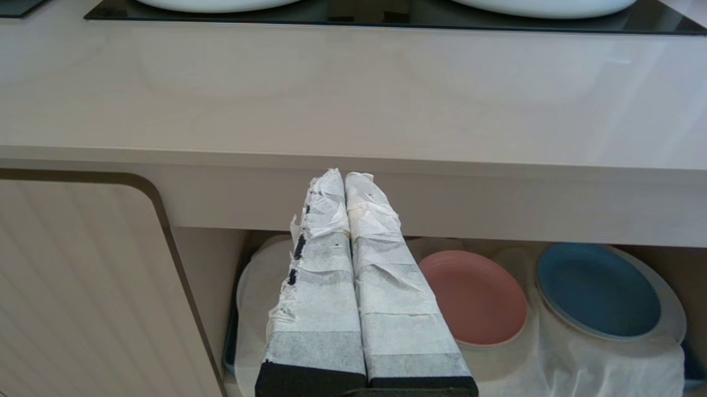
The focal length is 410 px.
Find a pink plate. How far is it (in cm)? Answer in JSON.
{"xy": [476, 298], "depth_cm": 73.0}
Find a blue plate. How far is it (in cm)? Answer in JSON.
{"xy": [597, 289], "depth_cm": 73.3}
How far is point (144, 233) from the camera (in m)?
0.399
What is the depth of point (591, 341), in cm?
66.4
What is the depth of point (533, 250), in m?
0.788
